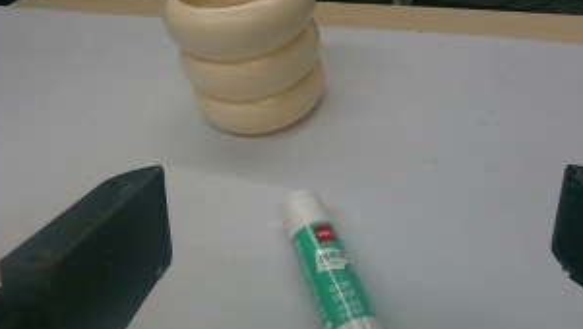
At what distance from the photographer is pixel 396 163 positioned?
276 mm

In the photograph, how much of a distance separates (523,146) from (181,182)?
0.764ft

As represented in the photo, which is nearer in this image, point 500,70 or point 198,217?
point 198,217

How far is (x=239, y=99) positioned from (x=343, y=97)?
91 mm

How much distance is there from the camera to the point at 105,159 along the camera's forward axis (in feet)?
1.067

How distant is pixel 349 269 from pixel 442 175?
10.3cm

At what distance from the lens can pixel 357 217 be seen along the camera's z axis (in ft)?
0.823

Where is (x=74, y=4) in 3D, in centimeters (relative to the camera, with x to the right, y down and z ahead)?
(-30.1, -22.3, 60.1)

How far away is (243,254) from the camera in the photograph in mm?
246

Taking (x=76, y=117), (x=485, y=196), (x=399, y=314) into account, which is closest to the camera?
(x=399, y=314)

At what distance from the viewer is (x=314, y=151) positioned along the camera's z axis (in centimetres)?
29.6

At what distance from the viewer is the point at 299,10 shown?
0.262 meters

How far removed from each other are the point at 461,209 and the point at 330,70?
17.4cm

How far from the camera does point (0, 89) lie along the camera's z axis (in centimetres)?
42.2

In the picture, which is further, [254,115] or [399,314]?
[254,115]

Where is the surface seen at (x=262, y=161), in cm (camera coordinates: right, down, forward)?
(-2.0, -0.2, 29.8)

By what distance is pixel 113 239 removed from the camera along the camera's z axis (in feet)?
0.237
